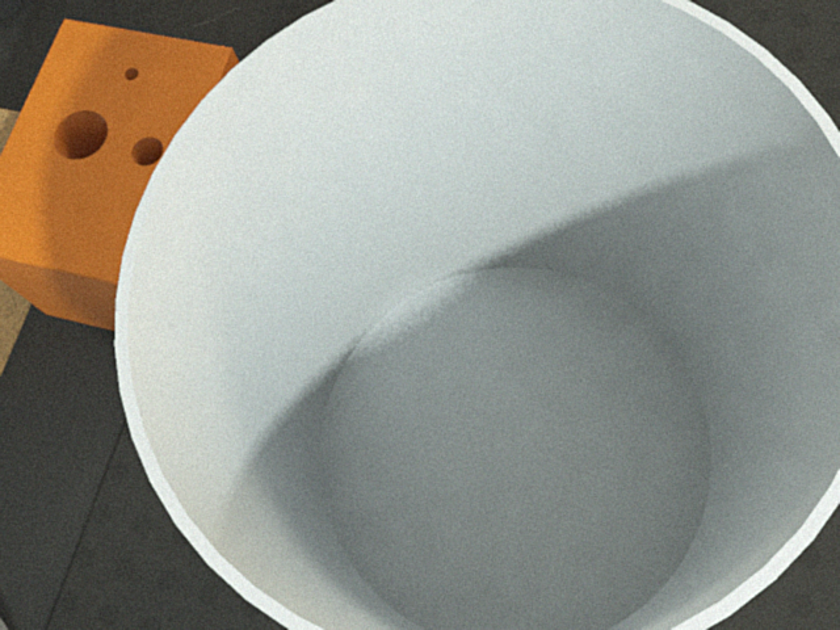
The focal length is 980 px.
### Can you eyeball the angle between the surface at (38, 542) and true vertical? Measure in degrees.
90 degrees.

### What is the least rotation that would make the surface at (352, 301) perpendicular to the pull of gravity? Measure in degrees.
87 degrees.

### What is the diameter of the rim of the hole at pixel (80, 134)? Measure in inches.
0.6 inches.

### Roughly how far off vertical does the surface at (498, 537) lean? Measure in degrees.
90 degrees.

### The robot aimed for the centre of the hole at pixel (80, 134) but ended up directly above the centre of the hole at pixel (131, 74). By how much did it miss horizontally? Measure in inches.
0.9 inches.

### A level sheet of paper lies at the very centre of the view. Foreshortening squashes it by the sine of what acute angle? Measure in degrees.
68 degrees.

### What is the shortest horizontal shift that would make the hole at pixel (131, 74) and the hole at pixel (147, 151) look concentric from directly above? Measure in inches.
1.0 inches.

